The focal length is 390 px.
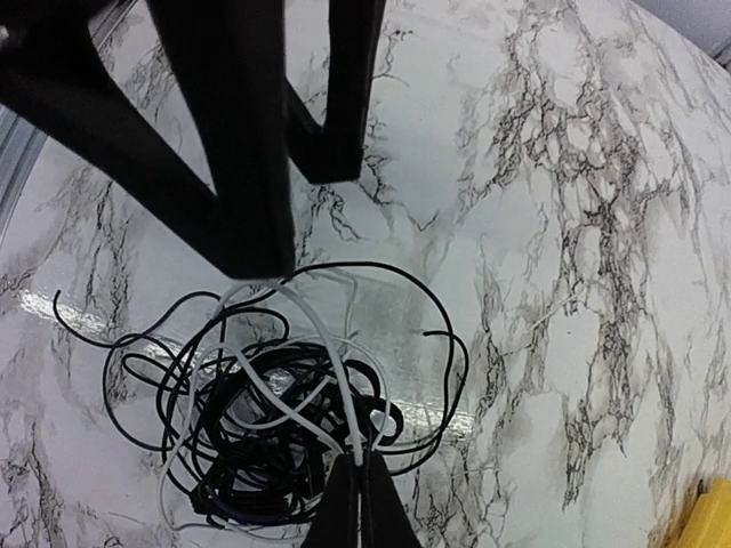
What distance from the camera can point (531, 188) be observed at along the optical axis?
232 mm

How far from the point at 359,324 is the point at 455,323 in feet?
0.170

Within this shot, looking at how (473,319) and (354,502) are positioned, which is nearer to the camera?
(354,502)

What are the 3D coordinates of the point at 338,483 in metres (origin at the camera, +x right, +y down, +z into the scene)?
(-0.004, 0.046, 0.077)

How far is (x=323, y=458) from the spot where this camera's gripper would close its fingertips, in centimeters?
7.6

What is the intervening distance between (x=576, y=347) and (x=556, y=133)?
15.1cm

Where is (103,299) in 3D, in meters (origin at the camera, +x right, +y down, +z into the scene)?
(-0.137, 0.015, 0.183)

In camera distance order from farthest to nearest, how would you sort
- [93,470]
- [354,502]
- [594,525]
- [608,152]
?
[608,152] > [594,525] > [93,470] > [354,502]

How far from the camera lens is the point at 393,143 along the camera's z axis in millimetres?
226

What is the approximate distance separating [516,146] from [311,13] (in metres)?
0.176

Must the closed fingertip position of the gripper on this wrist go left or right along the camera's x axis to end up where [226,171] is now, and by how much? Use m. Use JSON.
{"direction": "left", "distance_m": 0.020}

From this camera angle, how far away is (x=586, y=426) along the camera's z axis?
20.1 centimetres

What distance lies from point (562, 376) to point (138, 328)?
239 millimetres

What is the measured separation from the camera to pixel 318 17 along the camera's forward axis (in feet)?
0.806

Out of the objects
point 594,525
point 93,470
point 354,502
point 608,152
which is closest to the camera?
point 354,502

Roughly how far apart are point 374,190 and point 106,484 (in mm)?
222

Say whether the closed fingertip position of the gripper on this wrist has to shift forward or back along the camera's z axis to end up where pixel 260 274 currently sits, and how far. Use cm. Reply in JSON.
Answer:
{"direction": "back", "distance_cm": 2.0}

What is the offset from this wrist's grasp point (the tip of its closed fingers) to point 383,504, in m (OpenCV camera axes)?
(0.004, -0.006, -0.025)

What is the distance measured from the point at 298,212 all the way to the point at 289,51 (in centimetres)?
12.0

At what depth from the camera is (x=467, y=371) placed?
0.199 metres

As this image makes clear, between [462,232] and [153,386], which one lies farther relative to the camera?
[462,232]

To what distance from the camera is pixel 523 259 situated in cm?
22.0

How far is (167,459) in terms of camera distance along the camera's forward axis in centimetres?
16.9

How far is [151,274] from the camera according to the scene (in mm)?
190

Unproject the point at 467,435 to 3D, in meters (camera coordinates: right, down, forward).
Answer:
(0.059, 0.087, 0.192)

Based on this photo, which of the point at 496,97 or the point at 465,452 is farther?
the point at 496,97

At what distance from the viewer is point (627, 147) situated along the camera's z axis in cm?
25.8
